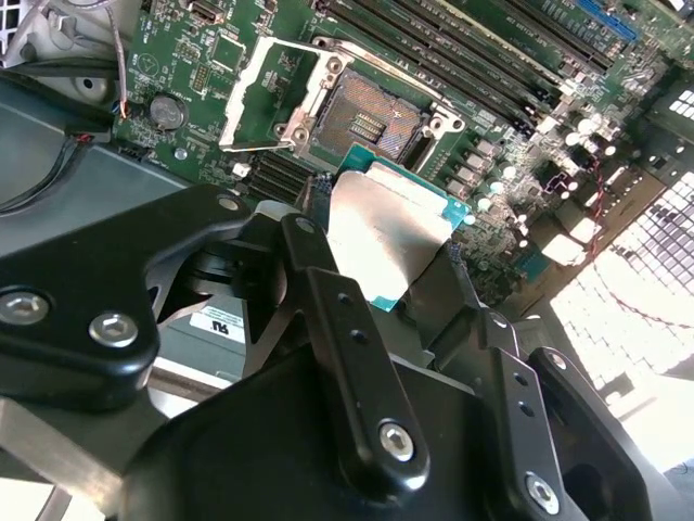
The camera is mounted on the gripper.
closest between point <383, 242> and point <297, 314>: point <297, 314>
point <345, 490> range from camera: 6 cm
point <626, 118> depth from viewpoint: 26 cm
further back: point <552, 109> or point <457, 467>: point <552, 109>
Euclidean distance point <626, 118> to point <112, 45>: 32 cm
point <112, 45> z distance from camera: 26 cm
